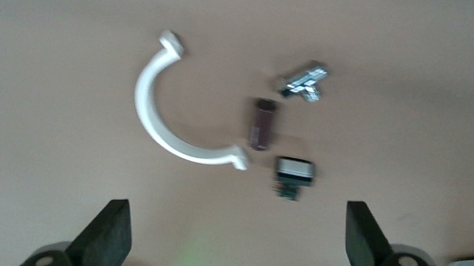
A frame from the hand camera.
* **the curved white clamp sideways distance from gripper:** 10cm to the left
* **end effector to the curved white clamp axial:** 27cm
